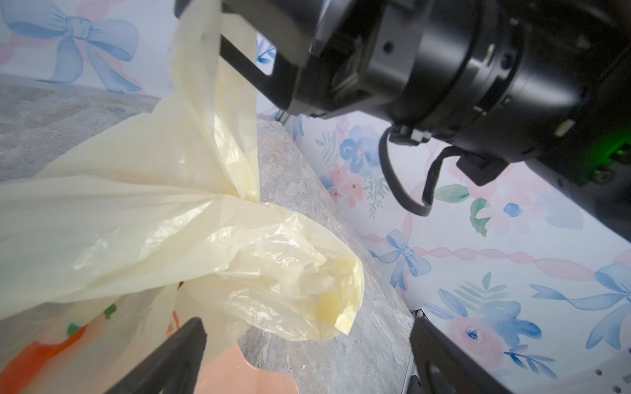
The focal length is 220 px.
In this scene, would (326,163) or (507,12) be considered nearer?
(507,12)

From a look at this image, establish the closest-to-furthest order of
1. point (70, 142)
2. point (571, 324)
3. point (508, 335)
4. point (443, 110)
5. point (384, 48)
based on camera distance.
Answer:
point (384, 48) → point (443, 110) → point (70, 142) → point (571, 324) → point (508, 335)

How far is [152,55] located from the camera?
1.345 feet

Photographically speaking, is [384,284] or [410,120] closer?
[410,120]

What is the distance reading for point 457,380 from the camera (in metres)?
0.067

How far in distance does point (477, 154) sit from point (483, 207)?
511 millimetres

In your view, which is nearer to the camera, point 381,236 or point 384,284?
point 384,284

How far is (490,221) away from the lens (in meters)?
0.527

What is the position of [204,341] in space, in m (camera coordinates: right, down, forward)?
(-0.045, 0.055, 0.093)

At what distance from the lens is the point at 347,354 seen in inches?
15.96

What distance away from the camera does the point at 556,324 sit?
499 millimetres

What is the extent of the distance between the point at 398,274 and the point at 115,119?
0.744m

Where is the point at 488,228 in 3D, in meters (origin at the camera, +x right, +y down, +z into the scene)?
(0.430, 0.061, 0.532)

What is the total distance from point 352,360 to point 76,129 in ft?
1.819

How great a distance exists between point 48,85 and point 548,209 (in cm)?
92.7

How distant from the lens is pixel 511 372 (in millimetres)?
566

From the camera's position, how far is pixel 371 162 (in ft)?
2.175

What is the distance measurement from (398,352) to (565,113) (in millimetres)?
542

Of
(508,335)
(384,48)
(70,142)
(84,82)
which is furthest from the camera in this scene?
(508,335)

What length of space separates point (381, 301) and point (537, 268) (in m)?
0.353

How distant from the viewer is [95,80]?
1.253 ft

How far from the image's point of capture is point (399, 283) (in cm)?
68.1

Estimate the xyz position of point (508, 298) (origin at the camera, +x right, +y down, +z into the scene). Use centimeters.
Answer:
(48.4, 22.3, 53.8)
